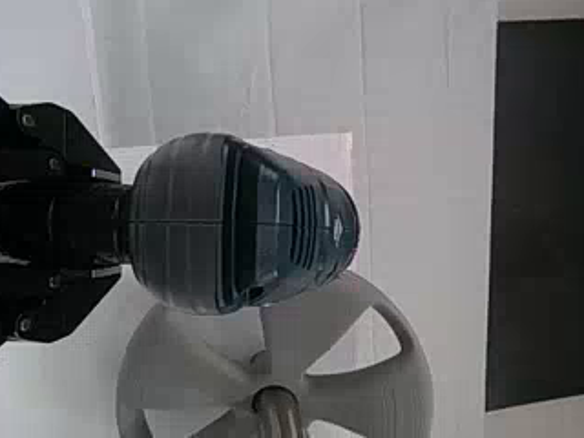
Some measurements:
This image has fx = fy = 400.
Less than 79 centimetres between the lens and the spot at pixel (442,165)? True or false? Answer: false
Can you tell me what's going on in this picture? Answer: A black gripper at the left edge meets a dark blue-grey rounded object with ridges, which sits in front of a grey spoked wheel on a pale surface, with a dark rectangular panel on the right.
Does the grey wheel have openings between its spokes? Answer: Yes, there are gaps between its spokes.
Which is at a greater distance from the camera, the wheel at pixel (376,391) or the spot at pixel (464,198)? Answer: the spot at pixel (464,198)
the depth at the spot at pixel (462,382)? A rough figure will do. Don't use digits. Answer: one hundred eighteen centimetres
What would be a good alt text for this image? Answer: A dark rounded object beside a black gripper, with a grey spoked wheel below it.
